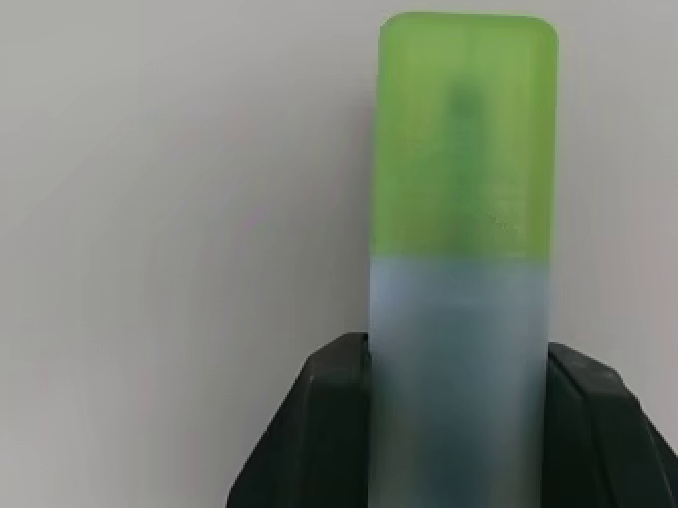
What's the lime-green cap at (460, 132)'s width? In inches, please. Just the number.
1.0
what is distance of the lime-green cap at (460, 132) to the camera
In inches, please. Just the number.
4.2
